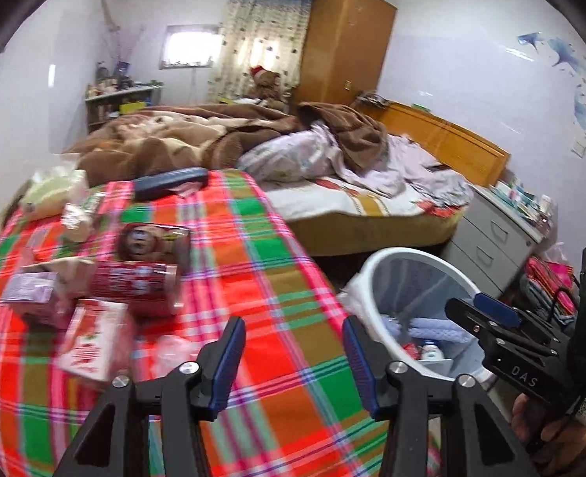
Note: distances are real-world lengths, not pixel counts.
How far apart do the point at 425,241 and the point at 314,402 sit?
37.62 inches

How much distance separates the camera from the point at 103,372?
0.110 m

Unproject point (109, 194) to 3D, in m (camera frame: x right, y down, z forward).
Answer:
(-0.337, -0.089, 0.345)

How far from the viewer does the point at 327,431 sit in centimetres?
13.9

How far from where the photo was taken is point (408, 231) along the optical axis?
856 millimetres

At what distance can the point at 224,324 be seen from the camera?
0.674 feet

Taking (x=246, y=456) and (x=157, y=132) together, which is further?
(x=157, y=132)

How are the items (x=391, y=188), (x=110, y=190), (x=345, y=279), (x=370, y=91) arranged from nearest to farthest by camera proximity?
1. (x=110, y=190)
2. (x=391, y=188)
3. (x=345, y=279)
4. (x=370, y=91)

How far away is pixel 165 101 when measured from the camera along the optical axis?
1.969 metres

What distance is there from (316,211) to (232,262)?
443 millimetres

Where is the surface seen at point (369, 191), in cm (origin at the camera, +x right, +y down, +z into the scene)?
(28.7, -18.0, 87.2)

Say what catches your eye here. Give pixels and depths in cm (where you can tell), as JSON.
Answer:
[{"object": "dark snack packet", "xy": [154, 243], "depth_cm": 21.5}, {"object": "purple packet", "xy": [32, 294]}, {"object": "red can", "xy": [136, 288], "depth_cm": 16.9}, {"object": "tissue pack", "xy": [54, 188]}, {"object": "plaid-covered table", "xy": [259, 258], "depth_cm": 28.6}, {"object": "crumpled wrapper", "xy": [79, 215]}]

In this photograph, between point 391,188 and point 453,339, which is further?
point 391,188

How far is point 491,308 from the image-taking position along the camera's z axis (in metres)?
0.167

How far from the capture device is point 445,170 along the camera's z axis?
1.088 m

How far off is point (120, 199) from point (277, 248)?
29.4 cm

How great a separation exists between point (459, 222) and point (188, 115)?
1.606 metres

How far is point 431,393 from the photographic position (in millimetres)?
58
